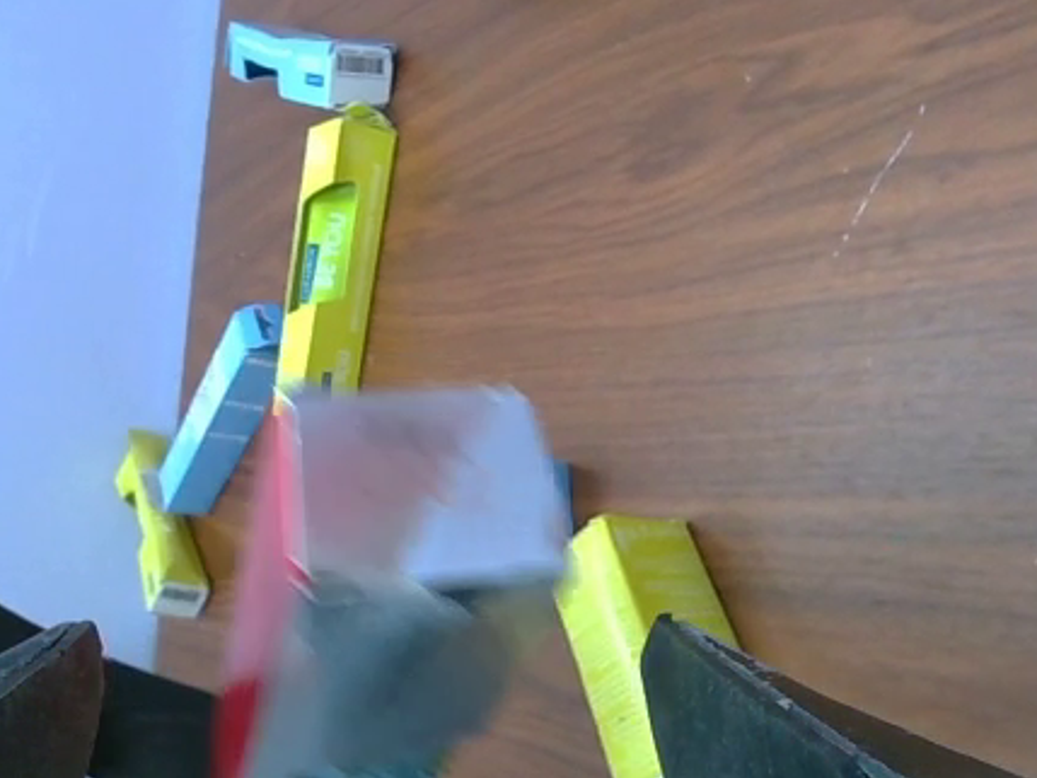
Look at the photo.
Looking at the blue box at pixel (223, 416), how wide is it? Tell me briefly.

Approximately 1.9 in.

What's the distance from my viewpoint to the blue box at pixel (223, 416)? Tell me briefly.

About 24.1 in.

